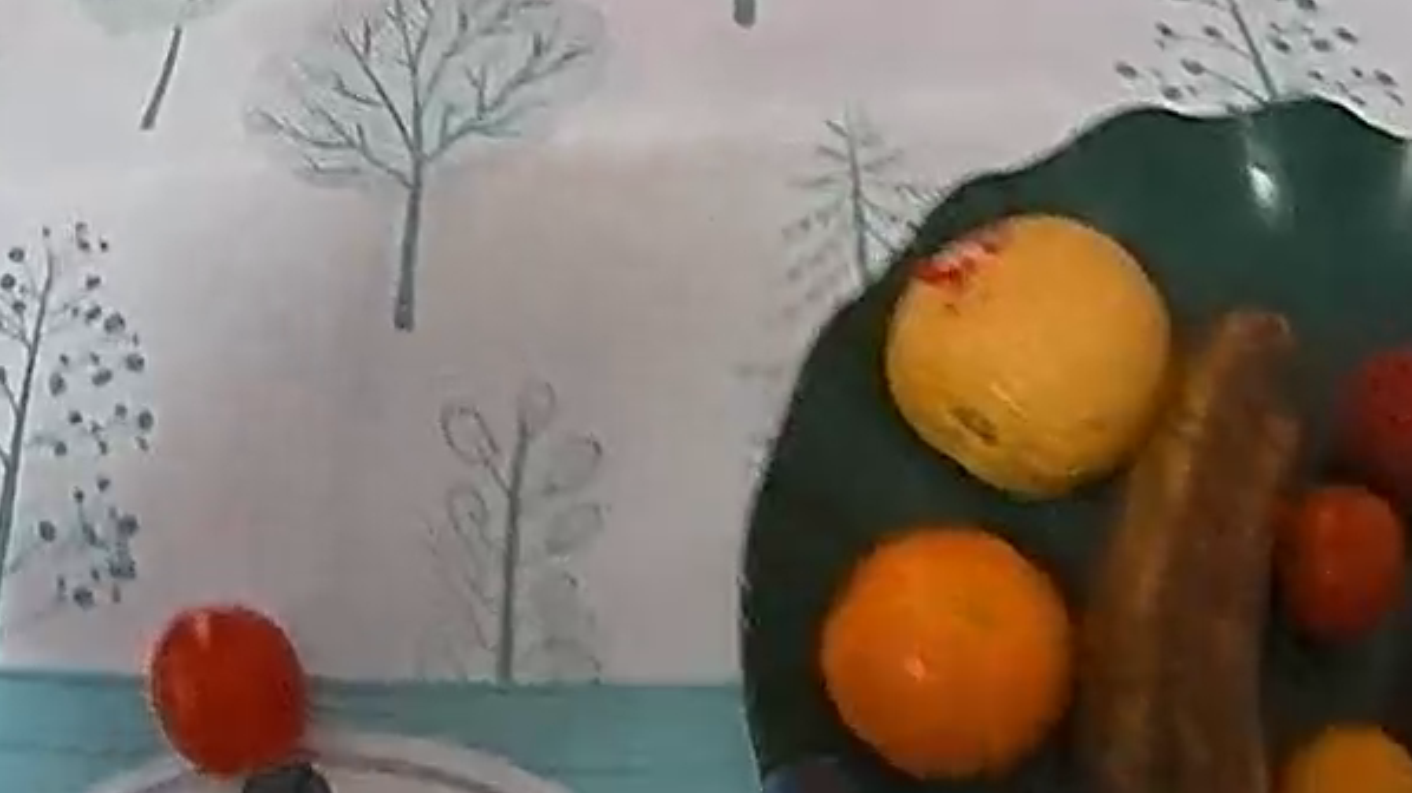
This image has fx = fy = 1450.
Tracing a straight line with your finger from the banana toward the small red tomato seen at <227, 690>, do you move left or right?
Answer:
left
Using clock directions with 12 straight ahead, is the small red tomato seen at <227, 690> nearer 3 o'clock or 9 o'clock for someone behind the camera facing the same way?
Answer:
9 o'clock
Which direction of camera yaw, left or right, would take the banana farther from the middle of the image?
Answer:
left
